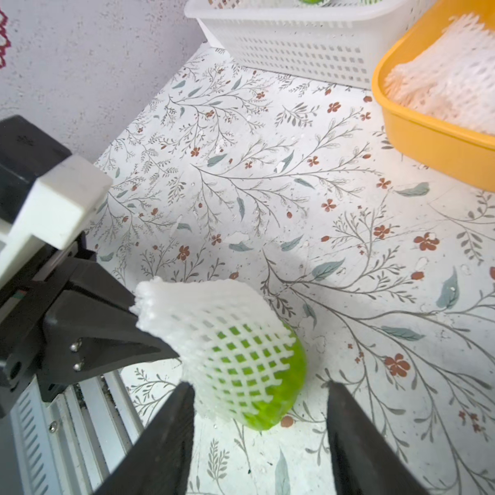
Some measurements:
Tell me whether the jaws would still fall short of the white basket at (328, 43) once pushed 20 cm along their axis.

Yes

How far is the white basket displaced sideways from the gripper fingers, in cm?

Right 7.0 cm

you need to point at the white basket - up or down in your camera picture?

Up

